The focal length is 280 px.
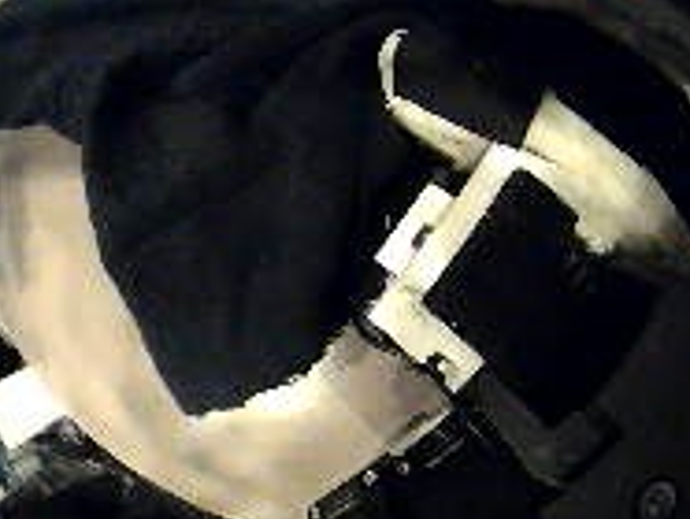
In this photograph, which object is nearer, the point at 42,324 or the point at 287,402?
the point at 287,402

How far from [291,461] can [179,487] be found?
111 mm

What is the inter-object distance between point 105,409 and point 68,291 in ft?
0.310

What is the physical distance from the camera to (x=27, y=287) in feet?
0.460

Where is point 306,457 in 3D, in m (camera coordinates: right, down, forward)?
(-0.014, 0.091, 0.108)

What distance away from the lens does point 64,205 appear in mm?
119

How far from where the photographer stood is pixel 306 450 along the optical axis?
0.352 feet

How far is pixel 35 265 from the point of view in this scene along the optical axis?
0.437 feet

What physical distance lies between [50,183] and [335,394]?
0.220 metres

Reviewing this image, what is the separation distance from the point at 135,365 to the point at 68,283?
78mm

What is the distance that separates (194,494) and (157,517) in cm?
19.6

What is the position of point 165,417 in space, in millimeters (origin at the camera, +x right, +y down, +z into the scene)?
(-103, 90, 122)

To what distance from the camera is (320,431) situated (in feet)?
0.344

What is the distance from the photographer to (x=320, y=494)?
109mm

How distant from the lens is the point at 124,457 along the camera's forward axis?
0.462 ft

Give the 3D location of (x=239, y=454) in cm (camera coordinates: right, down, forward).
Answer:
(-5.2, 10.1, 11.5)

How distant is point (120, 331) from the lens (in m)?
0.121

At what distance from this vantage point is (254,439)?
0.367ft

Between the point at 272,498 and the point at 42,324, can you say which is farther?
the point at 42,324

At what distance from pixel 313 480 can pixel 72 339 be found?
193mm
